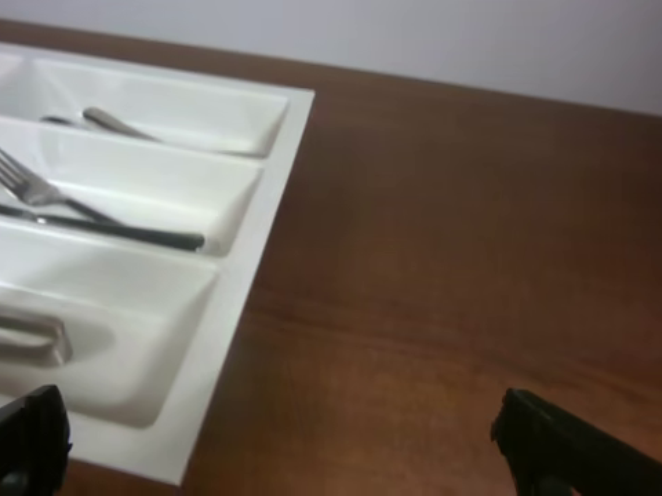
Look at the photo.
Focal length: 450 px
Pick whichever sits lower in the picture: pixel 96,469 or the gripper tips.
Pixel 96,469.
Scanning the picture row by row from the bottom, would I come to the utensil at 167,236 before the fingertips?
No.
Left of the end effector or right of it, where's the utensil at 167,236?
Left.
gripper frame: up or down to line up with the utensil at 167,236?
Down.
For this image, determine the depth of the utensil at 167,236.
About 31.8cm.
